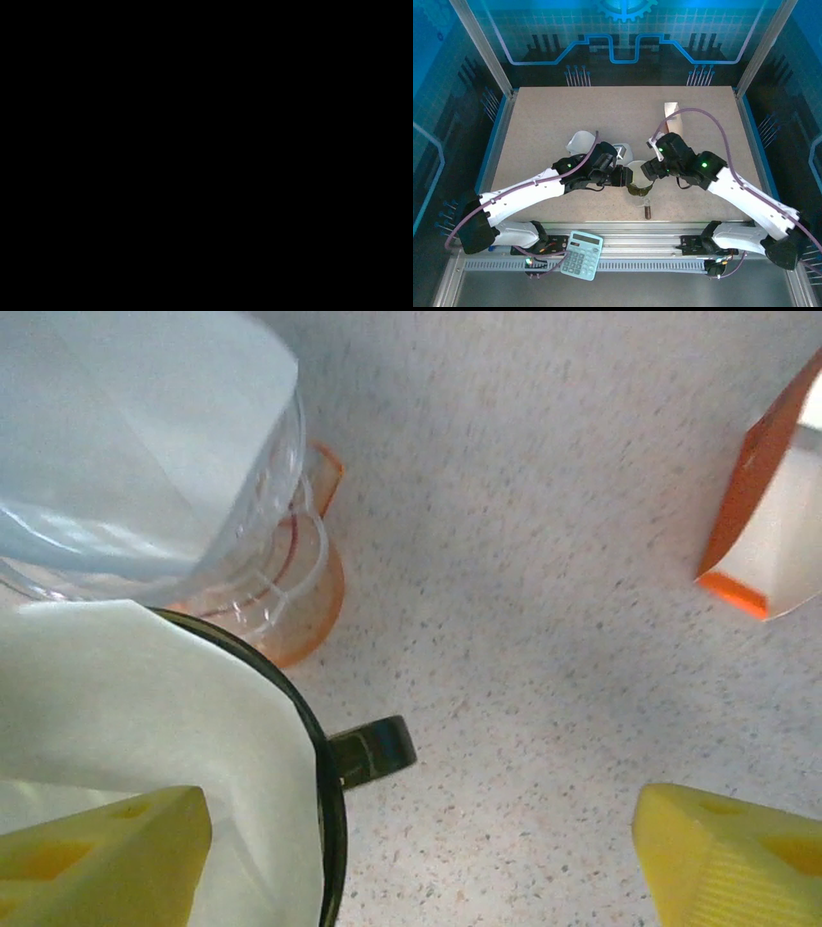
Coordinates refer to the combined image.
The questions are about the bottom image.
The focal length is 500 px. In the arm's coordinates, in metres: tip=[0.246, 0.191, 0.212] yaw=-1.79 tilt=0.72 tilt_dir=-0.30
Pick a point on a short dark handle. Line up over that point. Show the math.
Short dark handle: at (374, 749)
Going straight down, the gripper lands at: (395, 776)
Offset right in the picture ≈ -0.009 m
Offset up in the picture ≈ 0.012 m
Picture right, in the arm's axes = (cos(yaw), sin(yaw)) = (cos(-1.79), sin(-1.79)) = (-0.217, -0.976)
Picture up, in the arm's axes = (-sin(yaw), cos(yaw)) = (0.976, -0.217)
Move = offset right × picture right + offset up × picture up = -0.009 × (-0.217, -0.976) + 0.012 × (0.976, -0.217) = (0.014, 0.006) m
New position = tip + move = (0.246, 0.191) + (0.014, 0.006) = (0.260, 0.197) m
Length of the move = √(0.014² + 0.006²) = 0.015 m
Lined up already (within 0.02 m)? 0.015 < 0.02, so yes
